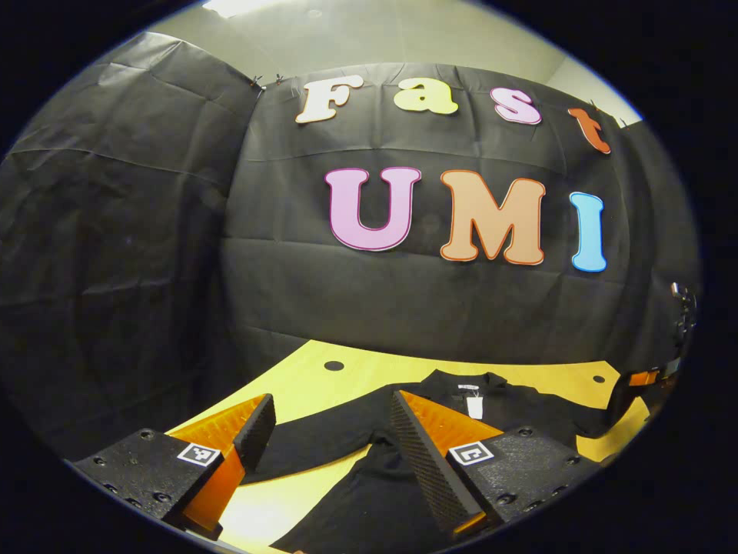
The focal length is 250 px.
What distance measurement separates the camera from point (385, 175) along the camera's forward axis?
28.00 inches

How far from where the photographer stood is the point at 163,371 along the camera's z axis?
0.479 meters

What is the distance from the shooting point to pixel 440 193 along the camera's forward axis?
68.4 centimetres

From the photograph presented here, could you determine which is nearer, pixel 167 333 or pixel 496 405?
pixel 496 405

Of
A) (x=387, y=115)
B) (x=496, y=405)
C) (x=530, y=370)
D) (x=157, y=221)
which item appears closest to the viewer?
(x=496, y=405)

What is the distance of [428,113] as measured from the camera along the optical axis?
667 mm

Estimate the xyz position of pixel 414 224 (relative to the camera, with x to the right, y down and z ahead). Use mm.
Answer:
(140, -177, 706)

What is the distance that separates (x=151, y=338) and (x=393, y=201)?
0.859 metres

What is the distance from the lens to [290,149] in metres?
0.772

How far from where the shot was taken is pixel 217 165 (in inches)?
27.89

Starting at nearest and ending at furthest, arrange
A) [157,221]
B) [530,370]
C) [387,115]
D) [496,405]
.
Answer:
1. [496,405]
2. [157,221]
3. [530,370]
4. [387,115]

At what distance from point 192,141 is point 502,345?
130.6 centimetres

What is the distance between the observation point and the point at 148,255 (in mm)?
475

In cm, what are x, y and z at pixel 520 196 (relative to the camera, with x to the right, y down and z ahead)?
(49.2, -28.4, 62.5)

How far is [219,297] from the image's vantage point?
785 mm

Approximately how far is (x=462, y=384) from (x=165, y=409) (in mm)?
871

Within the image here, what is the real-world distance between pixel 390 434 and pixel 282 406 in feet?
0.697

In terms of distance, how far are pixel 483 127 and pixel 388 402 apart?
3.200 ft

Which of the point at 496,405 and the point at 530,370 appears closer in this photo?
the point at 496,405

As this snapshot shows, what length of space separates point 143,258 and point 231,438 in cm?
69.3

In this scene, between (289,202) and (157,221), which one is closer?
(157,221)

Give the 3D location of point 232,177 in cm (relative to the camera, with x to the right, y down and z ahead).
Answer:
(-53.8, -46.9, 80.0)

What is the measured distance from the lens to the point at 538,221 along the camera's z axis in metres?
0.624
